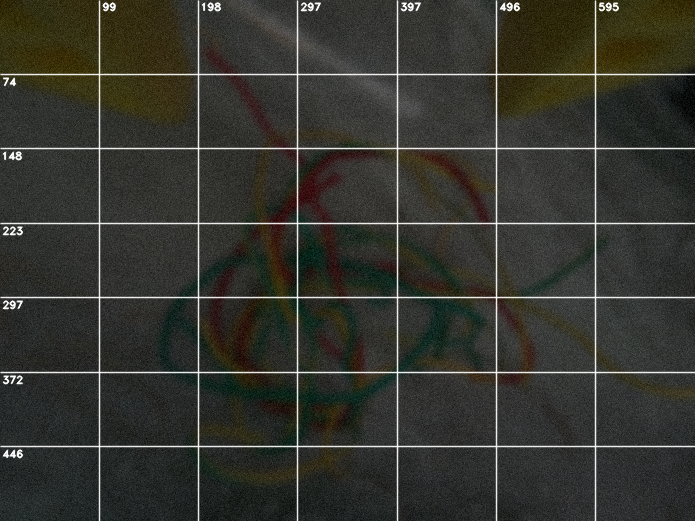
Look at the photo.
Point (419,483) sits 10.4 inches from the camera.
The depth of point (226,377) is 7.6 inches.
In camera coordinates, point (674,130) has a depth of 12.3 inches.
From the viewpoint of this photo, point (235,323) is 7.7 inches away.
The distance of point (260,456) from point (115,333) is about 3.7 inches.
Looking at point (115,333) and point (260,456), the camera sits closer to point (115,333).
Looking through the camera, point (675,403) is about 15.2 inches away.
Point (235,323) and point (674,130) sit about 13.5 inches from each other.
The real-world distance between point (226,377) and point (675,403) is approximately 16.4 inches.
